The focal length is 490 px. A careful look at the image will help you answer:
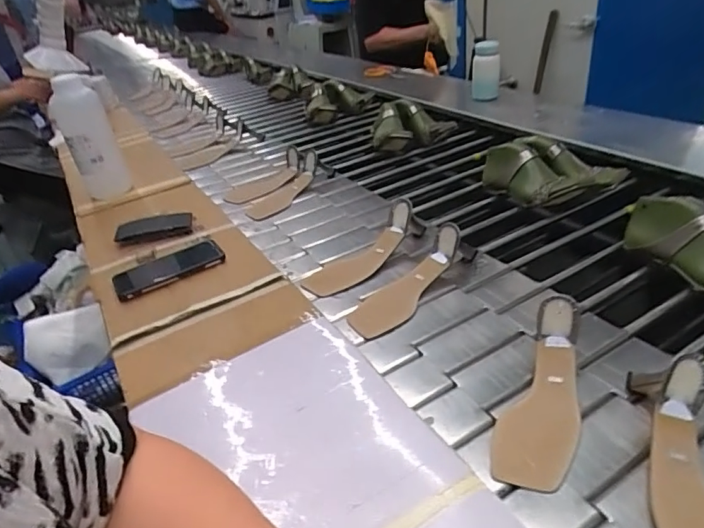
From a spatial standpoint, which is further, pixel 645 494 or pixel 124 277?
pixel 124 277

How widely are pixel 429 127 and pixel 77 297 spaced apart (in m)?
0.895

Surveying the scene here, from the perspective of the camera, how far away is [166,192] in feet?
3.449

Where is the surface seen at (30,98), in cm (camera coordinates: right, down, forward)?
(-117.1, -60.5, 178.2)

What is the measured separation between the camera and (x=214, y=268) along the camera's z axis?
30.01 inches

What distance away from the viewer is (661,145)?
1.083 m

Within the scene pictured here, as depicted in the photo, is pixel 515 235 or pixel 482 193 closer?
pixel 515 235

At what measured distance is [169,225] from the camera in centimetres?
87.0

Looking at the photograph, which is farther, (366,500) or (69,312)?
(69,312)

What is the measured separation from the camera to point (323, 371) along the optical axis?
54.2 centimetres

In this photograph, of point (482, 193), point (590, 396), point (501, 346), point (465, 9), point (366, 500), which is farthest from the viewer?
point (465, 9)

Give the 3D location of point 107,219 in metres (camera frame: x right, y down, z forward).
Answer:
(-0.468, -0.086, 0.935)

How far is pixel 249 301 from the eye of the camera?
2.200 ft

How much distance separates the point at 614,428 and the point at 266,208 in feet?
2.432

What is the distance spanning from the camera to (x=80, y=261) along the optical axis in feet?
3.226

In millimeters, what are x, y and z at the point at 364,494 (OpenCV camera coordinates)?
(11, 199, 422)

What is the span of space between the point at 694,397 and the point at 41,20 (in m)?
1.829

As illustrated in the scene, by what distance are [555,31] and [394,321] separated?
1.303m

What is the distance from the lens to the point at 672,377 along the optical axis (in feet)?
1.540

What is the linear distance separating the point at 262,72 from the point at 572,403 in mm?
1885

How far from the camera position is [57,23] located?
1492mm

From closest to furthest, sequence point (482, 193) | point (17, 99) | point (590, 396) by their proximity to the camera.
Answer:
point (590, 396), point (482, 193), point (17, 99)

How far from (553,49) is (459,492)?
5.163 feet
